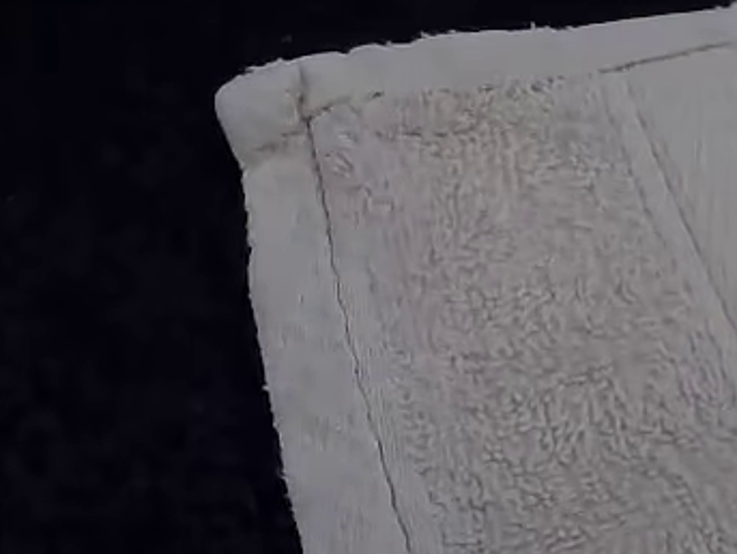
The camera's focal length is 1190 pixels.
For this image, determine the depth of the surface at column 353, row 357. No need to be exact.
~16 centimetres.
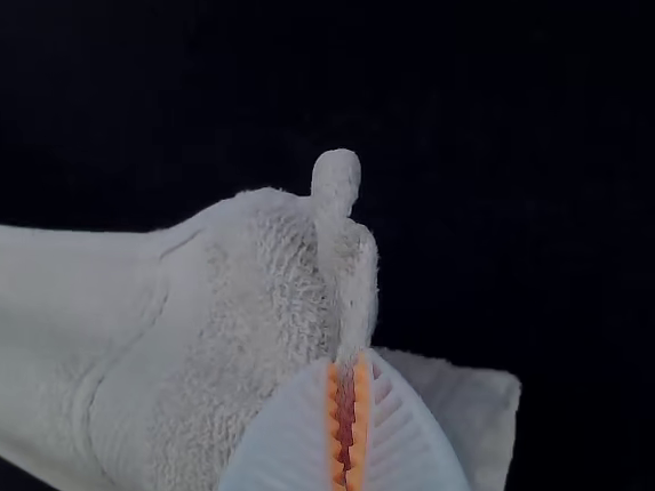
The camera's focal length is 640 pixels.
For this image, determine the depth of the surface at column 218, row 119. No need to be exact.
~28 centimetres.
